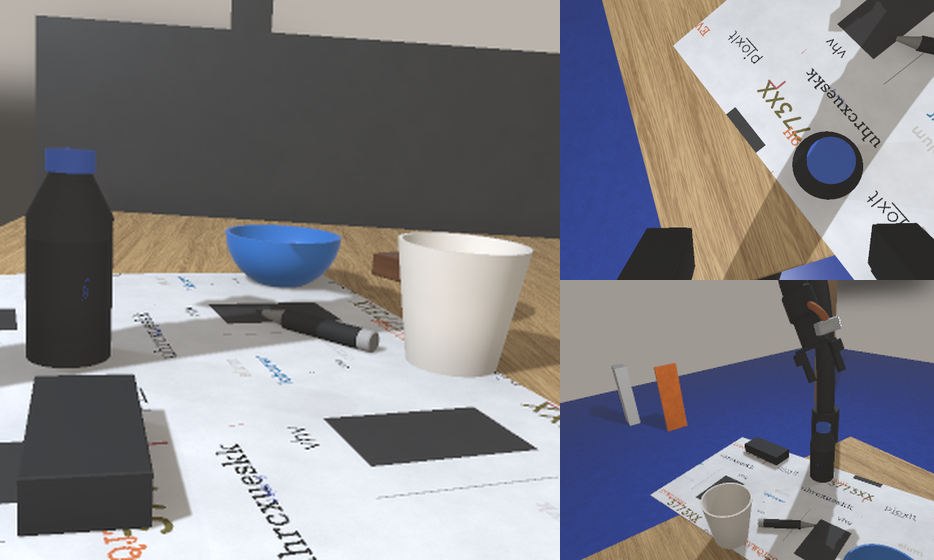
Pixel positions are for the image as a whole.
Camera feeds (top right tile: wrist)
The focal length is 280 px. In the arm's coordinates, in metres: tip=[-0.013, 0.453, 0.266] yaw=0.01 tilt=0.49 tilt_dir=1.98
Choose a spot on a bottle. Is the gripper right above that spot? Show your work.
Bottle: at (827, 165)
Going straight down, the gripper lands at: (800, 203)
Error right in the image ≈ 0.022 m
Error up in the image ≈ 0.030 m
Image right, in the arm's axes = (cos(yaw), sin(yaw)) = (cos(0.01), sin(0.01)) = (1.000, 0.010)
Image up, in the arm's axes = (-sin(yaw), cos(yaw)) = (-0.010, 1.000)
Move = error right × image right + error up × image up = 0.022 × (1.000, 0.010) + 0.030 × (-0.010, 1.000) = (0.022, 0.030) m
New position = tip + move = (-0.013, 0.453) + (0.022, 0.030) = (0.009, 0.483) m
Distance to move = √(0.022² + 0.030²) = 0.037 m
Lined up (within 0.02 m)? 0.037 ≥ 0.02, so no
